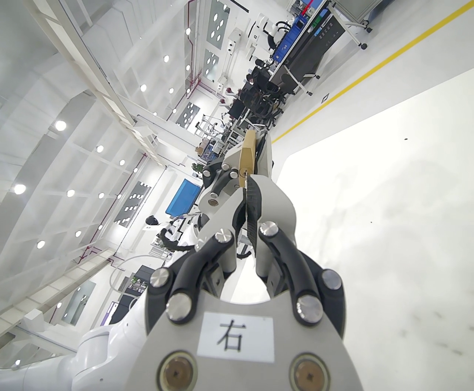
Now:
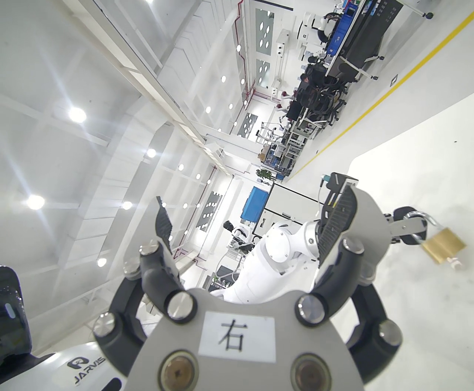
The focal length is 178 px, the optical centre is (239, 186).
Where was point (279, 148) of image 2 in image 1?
[218, 145]
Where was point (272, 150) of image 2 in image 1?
[211, 145]
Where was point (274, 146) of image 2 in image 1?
[213, 142]
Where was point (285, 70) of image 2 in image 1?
[233, 69]
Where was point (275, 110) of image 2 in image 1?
[218, 105]
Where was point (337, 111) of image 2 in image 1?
[275, 118]
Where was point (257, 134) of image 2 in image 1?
[197, 127]
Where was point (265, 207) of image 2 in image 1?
[195, 202]
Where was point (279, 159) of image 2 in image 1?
[217, 156]
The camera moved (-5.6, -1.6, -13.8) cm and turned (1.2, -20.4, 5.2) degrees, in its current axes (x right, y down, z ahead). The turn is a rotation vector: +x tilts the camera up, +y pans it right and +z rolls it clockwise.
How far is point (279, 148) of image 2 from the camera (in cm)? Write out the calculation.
Match in image 1: (218, 145)
Lens distortion: small
With the camera's turn undone = (218, 145) rotated by (-1.2, 20.4, -5.2) degrees = (279, 147)
Shift in y = 147 − 148 = -1 px, too small to triangulate
Depth by eye ≈ 667.0 cm
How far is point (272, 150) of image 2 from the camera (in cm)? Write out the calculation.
Match in image 1: (211, 145)
Lens distortion: small
With the camera's turn undone = (211, 145) rotated by (-1.2, 20.4, -5.2) degrees = (272, 149)
Shift in y = 149 − 150 = -1 px, too small to triangulate
Depth by eye ≈ 671.0 cm
